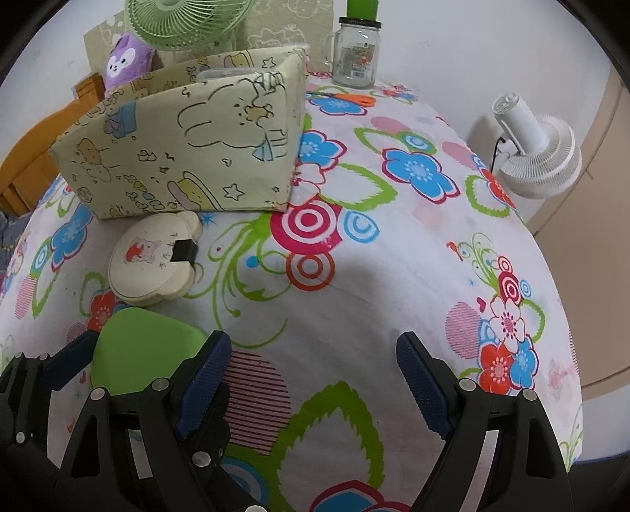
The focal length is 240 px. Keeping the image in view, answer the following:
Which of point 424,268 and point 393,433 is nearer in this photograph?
point 393,433

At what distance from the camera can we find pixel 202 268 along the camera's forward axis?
5.71 inches

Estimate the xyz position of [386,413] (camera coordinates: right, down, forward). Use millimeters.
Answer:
(37, 74, 105)

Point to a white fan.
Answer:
(535, 154)

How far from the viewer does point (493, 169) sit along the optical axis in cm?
47.7

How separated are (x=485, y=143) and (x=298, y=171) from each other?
0.757m

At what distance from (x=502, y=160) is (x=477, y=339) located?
0.603 m

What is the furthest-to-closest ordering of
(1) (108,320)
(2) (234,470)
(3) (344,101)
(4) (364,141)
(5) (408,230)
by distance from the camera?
(3) (344,101)
(4) (364,141)
(5) (408,230)
(1) (108,320)
(2) (234,470)

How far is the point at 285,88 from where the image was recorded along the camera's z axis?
9.6cm

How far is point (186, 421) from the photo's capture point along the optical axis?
6.1 cm

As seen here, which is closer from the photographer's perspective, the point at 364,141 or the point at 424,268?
the point at 424,268

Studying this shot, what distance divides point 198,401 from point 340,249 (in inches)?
4.70

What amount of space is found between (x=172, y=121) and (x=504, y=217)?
0.929 ft

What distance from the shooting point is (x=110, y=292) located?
13.2cm

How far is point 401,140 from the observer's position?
23.9 centimetres

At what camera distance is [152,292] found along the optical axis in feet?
0.410

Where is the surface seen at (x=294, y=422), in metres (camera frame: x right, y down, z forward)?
(-0.009, 0.075, 0.103)

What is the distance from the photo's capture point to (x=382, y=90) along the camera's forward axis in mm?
348
